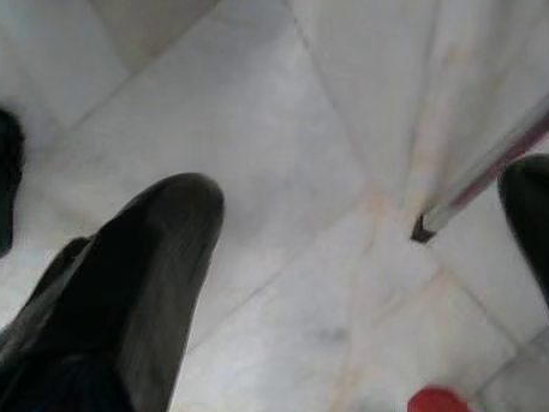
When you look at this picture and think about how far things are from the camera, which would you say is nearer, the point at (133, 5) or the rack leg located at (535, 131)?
rack leg located at (535, 131)
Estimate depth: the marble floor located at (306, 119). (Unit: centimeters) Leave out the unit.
64.2
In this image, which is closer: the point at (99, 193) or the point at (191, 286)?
point at (191, 286)
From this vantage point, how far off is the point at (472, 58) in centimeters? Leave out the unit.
63.5
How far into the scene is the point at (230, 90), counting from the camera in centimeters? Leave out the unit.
63.6
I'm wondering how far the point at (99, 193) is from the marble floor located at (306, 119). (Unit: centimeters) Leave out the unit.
29.0
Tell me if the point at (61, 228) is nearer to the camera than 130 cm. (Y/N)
Y
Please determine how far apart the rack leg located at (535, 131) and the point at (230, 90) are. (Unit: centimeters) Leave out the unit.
36.9
